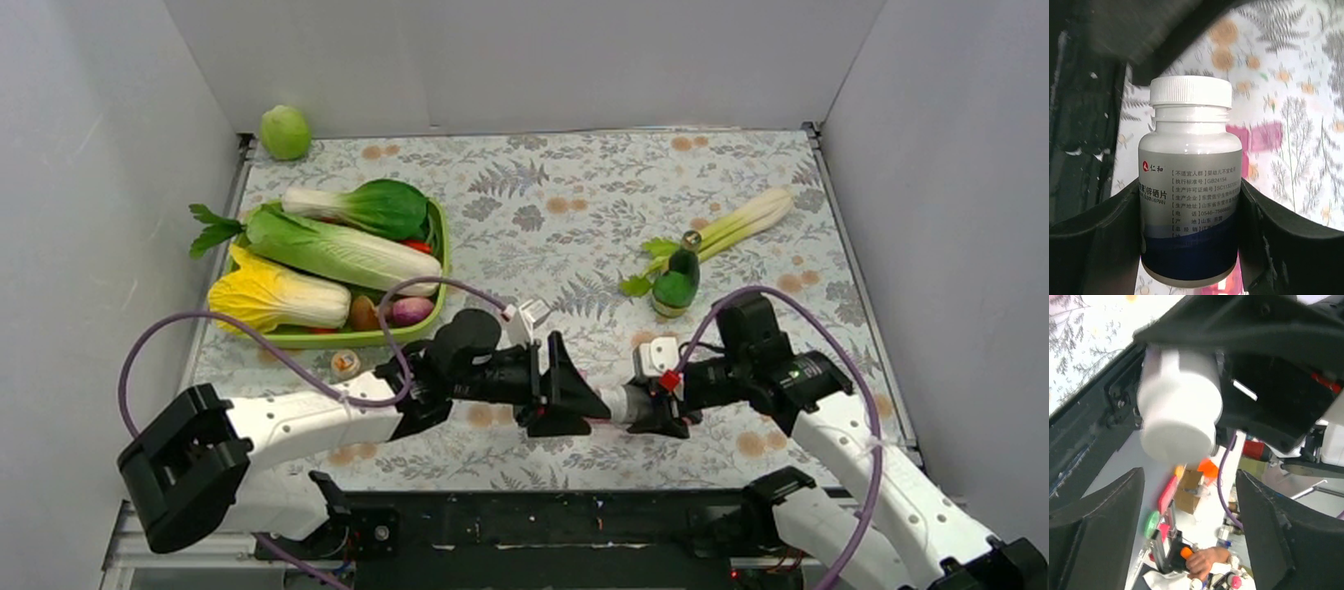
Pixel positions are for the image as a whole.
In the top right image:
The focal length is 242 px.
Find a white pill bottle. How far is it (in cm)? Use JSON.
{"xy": [1189, 184], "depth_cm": 9.7}
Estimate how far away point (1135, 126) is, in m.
0.273
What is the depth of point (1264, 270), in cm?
8.2
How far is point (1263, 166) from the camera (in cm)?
28.0
